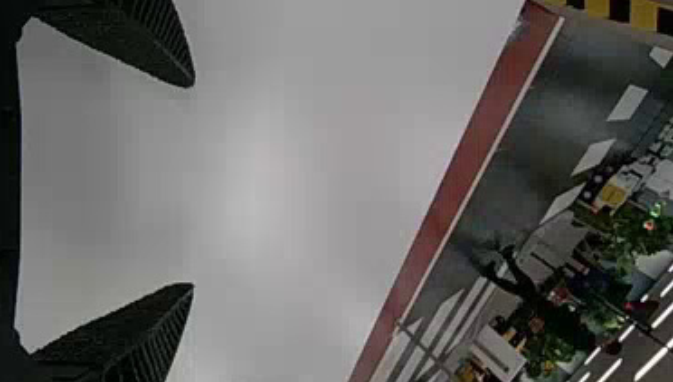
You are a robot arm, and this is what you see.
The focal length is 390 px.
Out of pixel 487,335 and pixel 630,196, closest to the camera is pixel 487,335.
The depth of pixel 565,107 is 3.65 meters.
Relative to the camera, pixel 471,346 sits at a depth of 7.26 meters.
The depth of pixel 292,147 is 0.29 meters.
